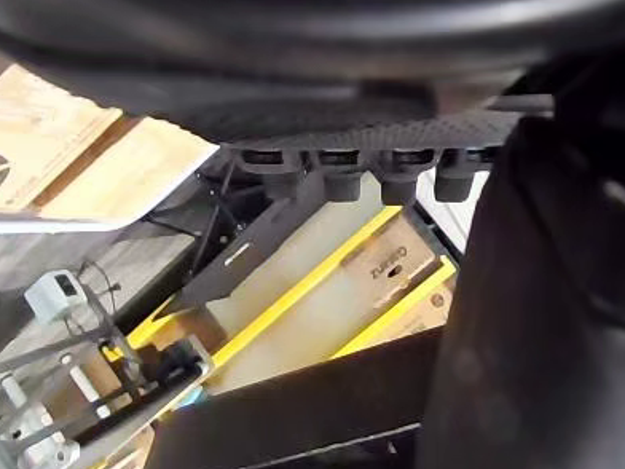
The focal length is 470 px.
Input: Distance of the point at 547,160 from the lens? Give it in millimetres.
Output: 51 mm
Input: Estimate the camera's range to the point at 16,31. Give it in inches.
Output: 2.1 in
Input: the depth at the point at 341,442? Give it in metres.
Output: 0.152 m
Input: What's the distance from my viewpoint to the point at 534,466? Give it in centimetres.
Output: 5.3 cm
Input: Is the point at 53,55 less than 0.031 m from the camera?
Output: no
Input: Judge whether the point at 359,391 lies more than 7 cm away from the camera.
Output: yes
